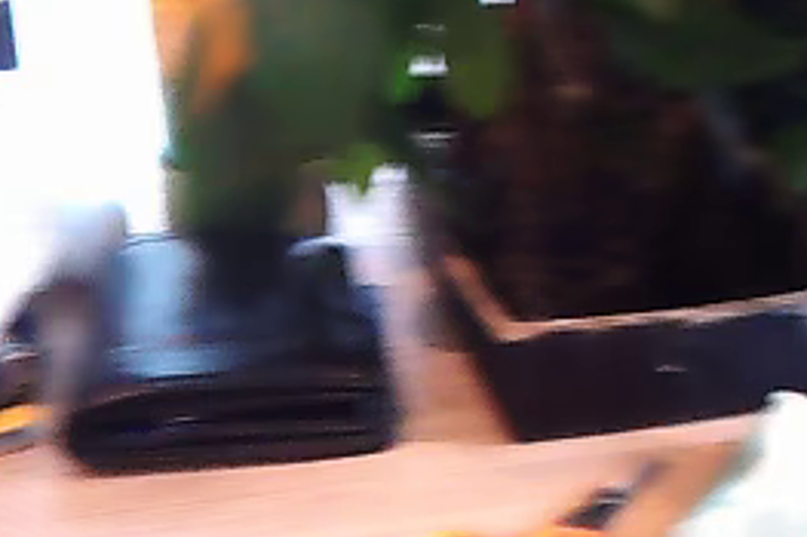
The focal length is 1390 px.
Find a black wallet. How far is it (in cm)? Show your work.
Location: (234, 351)
Edges: (84, 354), (385, 354)
Size in the image = 385 - 84 = 301 px
Actual size ≈ 8.8 cm
Distance = focal length · actual size / size in the image = 1390 · 8.8 / 301 = 40.6 cm
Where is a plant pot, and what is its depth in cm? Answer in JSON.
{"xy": [602, 372], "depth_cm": 41.7}
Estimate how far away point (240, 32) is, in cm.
37.6
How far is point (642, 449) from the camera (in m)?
0.426
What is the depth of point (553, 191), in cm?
47.6
